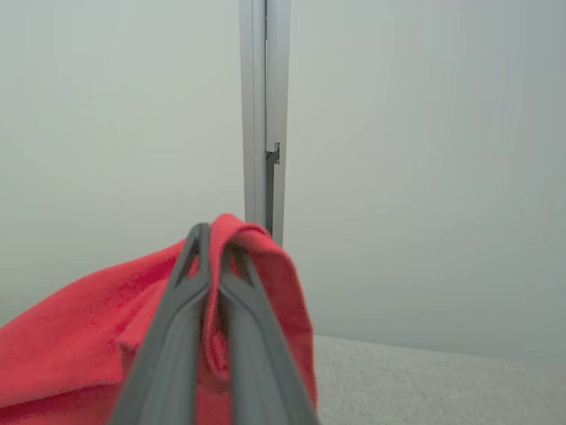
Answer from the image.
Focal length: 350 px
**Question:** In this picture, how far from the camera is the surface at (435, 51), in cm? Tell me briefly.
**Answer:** The surface at (435, 51) is at a depth of 47.1 centimetres.

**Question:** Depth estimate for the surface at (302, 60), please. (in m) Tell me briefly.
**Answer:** The depth of the surface at (302, 60) is 0.490 metres.

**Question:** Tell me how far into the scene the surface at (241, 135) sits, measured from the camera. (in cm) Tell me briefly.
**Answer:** The surface at (241, 135) lies at roughly 53.9 centimetres from the camera.

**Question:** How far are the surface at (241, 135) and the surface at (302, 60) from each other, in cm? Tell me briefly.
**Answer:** The distance separating the surface at (241, 135) and the surface at (302, 60) is roughly 13.7 centimetres.

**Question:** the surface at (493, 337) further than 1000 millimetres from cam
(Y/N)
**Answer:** N

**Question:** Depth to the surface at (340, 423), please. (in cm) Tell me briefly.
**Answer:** From where the picture was taken, the surface at (340, 423) is about 25.6 centimetres away.

